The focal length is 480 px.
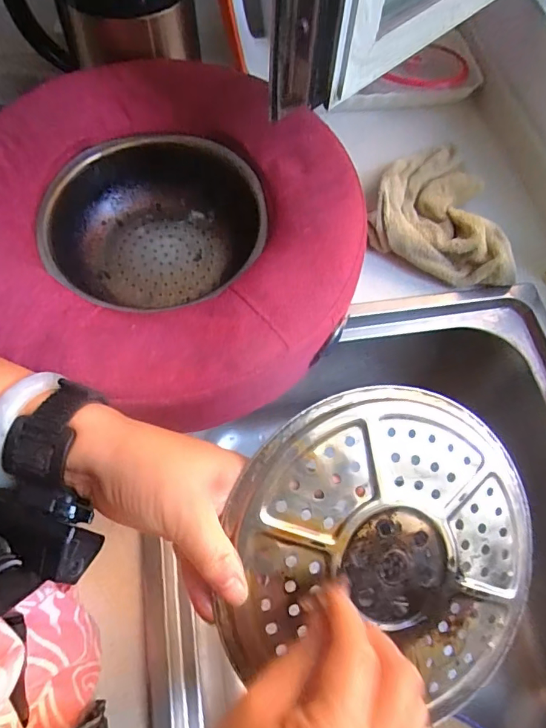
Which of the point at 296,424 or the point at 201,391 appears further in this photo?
the point at 201,391

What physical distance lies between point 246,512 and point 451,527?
0.129 metres

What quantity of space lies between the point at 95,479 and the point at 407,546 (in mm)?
183

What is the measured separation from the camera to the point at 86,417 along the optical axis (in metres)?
0.259

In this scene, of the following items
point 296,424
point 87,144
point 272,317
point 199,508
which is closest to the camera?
point 199,508

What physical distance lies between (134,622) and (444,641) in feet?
0.787

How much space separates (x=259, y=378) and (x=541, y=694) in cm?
49.3

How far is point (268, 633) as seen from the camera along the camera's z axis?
0.266 metres

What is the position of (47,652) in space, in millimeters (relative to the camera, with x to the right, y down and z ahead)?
(-135, 173, 287)

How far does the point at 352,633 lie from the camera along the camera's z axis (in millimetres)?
226

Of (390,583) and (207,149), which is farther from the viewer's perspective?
(207,149)

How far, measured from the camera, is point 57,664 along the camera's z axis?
11.31 inches

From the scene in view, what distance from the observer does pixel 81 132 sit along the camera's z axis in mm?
485

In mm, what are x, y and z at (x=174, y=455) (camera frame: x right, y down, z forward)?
(-53, 49, 256)

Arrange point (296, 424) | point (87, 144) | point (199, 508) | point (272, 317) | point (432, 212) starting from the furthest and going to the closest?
point (432, 212), point (87, 144), point (272, 317), point (296, 424), point (199, 508)

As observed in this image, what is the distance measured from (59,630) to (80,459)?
0.131 meters

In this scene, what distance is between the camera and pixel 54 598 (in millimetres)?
309

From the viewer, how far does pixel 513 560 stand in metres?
0.309

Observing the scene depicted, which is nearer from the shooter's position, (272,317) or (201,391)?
(201,391)

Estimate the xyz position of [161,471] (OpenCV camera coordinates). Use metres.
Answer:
(-0.058, 0.056, 0.250)

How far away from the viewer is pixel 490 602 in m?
0.300

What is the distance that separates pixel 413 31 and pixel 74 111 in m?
0.339

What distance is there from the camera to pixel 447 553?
11.54 inches
